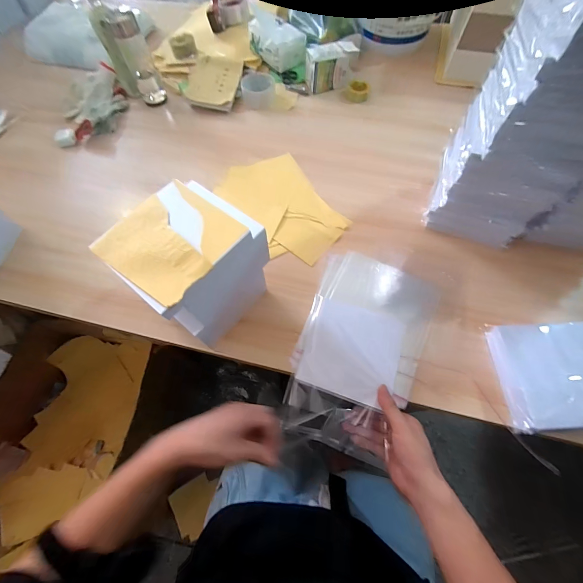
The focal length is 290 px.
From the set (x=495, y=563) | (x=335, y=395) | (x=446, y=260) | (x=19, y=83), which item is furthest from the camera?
(x=19, y=83)

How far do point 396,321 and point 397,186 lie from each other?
0.323 metres

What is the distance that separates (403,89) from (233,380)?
125.0 centimetres

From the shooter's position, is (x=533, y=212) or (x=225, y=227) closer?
(x=225, y=227)

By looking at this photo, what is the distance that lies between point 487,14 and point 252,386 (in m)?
1.423

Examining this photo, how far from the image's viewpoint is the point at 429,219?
0.585 metres

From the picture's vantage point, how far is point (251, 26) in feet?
2.643

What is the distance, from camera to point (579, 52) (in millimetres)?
280

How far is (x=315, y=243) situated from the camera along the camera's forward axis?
594mm

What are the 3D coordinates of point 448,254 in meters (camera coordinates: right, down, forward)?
(0.346, -0.081, 0.627)

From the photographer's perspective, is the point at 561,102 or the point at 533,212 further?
the point at 533,212

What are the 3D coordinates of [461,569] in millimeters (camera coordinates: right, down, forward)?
(187, 306, 315)

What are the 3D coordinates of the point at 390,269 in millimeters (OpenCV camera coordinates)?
(194, -43, 559)

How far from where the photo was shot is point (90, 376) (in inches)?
40.52

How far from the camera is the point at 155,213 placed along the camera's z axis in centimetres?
38.4

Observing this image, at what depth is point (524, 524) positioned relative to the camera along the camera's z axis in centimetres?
104.7

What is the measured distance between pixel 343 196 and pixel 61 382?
113.7cm

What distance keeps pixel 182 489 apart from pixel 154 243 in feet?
3.791

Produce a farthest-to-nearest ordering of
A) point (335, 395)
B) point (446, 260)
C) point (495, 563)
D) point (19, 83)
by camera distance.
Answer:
point (19, 83)
point (446, 260)
point (335, 395)
point (495, 563)

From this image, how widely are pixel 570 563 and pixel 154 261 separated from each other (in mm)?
1666

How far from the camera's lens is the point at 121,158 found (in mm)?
738

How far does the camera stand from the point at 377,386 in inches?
17.45
